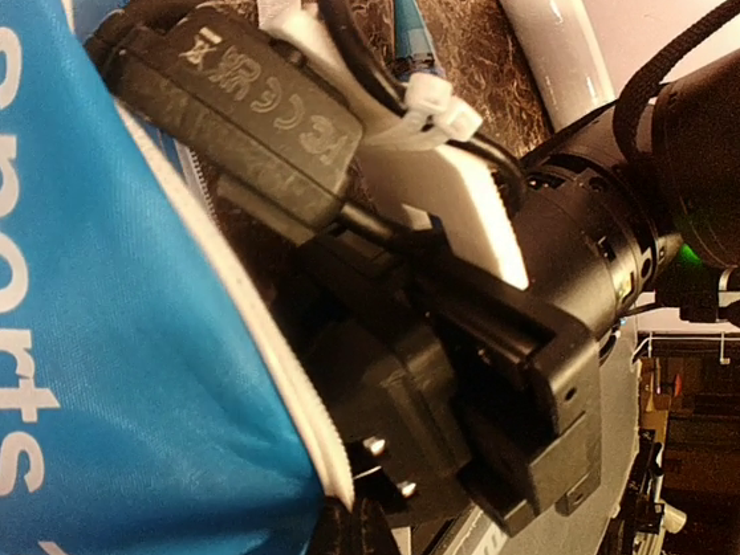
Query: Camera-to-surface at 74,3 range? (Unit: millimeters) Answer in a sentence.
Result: Judging by eye, the surface at 74,3 is 94 millimeters from the camera.
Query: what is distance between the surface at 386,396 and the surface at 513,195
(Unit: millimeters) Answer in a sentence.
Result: The distance of the surface at 386,396 from the surface at 513,195 is about 62 millimeters.
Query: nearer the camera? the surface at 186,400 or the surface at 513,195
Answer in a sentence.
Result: Comparing how far the surface at 186,400 and the surface at 513,195 are from the camera, the nearer is the surface at 186,400.
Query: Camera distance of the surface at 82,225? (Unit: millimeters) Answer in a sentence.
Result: The distance between the lens and the surface at 82,225 is 76 millimeters.
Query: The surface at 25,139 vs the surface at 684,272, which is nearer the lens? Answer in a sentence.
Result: Between the surface at 25,139 and the surface at 684,272, the one more in the foreground is the surface at 25,139.
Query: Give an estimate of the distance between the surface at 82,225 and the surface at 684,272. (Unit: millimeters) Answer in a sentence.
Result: Going straight from the surface at 82,225 to the surface at 684,272 covers 199 millimeters.
